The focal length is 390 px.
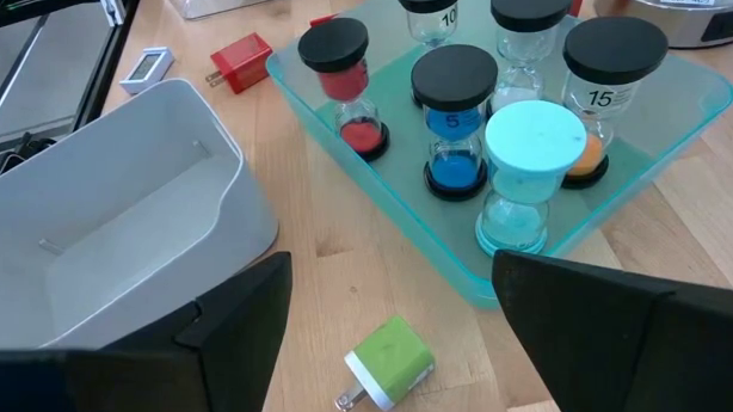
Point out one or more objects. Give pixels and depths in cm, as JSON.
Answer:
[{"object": "green block", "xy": [387, 356], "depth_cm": 20.2}]

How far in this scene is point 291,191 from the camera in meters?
0.316

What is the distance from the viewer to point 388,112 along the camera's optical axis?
1.128ft

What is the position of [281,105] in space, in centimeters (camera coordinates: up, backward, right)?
(9.8, -37.7, -8.3)

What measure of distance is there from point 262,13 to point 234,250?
0.349 m

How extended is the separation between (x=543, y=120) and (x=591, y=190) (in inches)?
4.50

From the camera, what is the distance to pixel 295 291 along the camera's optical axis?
268 mm

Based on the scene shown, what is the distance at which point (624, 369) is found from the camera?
6.2 cm

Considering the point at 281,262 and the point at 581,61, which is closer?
the point at 281,262

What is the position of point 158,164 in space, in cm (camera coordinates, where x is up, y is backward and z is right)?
(3.6, -33.1, -18.0)

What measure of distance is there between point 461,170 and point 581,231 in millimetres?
91

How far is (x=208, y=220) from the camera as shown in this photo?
0.315 metres

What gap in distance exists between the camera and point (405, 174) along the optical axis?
0.997 feet

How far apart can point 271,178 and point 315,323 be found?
13.3cm

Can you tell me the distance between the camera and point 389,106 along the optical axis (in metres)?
0.347

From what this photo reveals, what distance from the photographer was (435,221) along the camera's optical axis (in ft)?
0.908

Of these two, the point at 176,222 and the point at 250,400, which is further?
the point at 176,222

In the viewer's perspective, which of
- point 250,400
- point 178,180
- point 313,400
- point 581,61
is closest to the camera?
point 250,400
